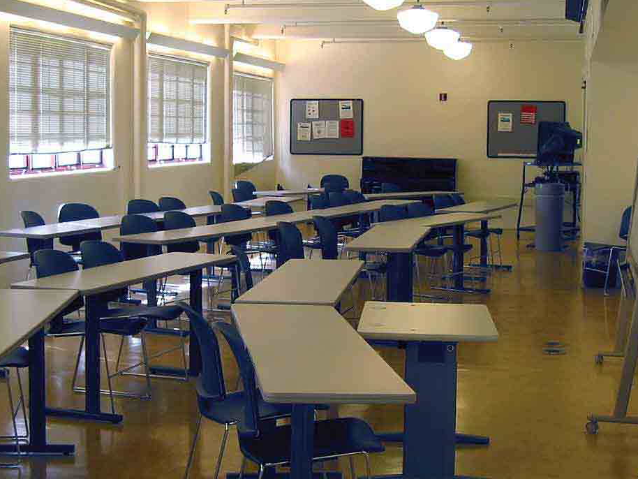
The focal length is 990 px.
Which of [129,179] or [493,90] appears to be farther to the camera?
[493,90]

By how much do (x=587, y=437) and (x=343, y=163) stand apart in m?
12.6

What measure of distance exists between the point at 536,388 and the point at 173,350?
106 inches

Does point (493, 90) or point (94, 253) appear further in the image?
point (493, 90)

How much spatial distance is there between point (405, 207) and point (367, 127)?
731cm

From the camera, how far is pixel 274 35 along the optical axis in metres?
16.3

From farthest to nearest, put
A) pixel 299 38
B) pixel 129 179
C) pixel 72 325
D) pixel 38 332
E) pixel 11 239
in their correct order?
1. pixel 299 38
2. pixel 129 179
3. pixel 11 239
4. pixel 72 325
5. pixel 38 332

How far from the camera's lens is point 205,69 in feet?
48.7

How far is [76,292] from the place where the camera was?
5.24m

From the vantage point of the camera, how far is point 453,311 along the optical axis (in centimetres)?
495

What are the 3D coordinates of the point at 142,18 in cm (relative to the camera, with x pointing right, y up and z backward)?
(-216, 271, -1210)

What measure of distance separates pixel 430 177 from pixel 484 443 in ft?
39.6

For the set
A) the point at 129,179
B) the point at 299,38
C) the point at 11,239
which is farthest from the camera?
the point at 299,38

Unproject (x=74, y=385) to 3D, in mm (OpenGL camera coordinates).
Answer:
(-1583, -940, -6424)

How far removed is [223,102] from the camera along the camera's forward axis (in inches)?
605

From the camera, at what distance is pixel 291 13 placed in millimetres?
13996

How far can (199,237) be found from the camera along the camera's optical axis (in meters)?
7.98

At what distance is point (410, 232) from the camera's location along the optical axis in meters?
8.24

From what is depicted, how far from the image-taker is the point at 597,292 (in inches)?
410

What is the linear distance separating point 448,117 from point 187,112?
519cm

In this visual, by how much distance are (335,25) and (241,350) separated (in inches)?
490

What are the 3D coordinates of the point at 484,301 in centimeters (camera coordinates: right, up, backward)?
(162, -60, -977)
